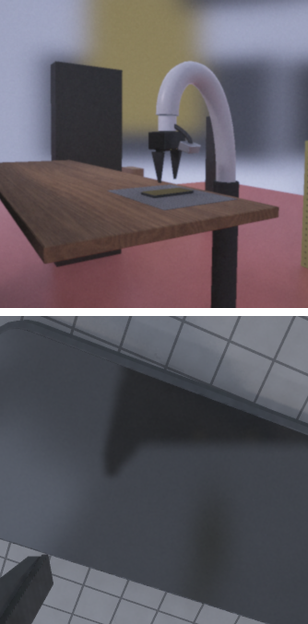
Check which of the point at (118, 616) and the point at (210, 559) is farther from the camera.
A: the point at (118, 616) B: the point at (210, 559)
A
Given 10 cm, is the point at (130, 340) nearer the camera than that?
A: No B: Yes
A
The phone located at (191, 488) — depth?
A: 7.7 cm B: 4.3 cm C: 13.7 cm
C
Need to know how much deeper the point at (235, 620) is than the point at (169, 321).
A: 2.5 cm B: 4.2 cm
B
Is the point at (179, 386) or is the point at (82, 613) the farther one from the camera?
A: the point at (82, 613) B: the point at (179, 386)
A
